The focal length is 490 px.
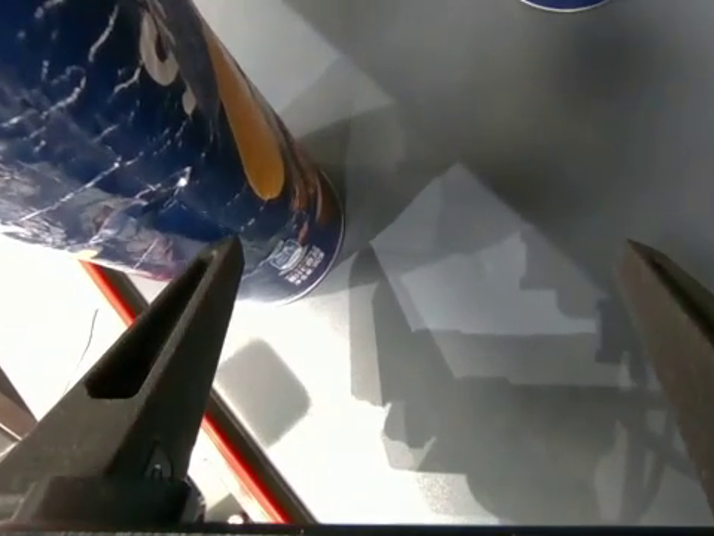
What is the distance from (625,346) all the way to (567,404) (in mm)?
33

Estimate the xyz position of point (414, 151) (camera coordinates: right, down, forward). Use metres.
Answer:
(0.026, -0.053, 0.221)

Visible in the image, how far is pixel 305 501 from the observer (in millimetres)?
193

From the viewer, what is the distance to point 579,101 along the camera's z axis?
20.9cm

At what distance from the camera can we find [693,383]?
0.290 feet

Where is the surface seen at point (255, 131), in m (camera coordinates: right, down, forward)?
(-0.025, -0.034, 0.124)

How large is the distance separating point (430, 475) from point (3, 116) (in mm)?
171

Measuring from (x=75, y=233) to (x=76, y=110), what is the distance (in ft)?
0.118

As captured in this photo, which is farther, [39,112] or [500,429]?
[500,429]

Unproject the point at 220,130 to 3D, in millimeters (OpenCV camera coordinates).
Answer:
(-30, -30, 110)

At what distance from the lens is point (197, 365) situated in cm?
9.9

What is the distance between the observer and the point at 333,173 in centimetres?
22.2

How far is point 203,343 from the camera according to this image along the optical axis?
10.2 cm

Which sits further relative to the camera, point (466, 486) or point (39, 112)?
point (466, 486)

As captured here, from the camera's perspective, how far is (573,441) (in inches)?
7.14

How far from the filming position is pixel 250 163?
0.122 metres

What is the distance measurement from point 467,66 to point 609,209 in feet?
0.299

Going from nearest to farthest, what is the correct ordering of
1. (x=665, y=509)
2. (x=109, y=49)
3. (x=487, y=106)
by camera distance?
(x=109, y=49), (x=665, y=509), (x=487, y=106)

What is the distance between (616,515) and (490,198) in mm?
134

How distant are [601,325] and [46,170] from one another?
188mm

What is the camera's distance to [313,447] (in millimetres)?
198

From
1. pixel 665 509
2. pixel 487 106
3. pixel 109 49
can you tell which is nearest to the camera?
pixel 109 49
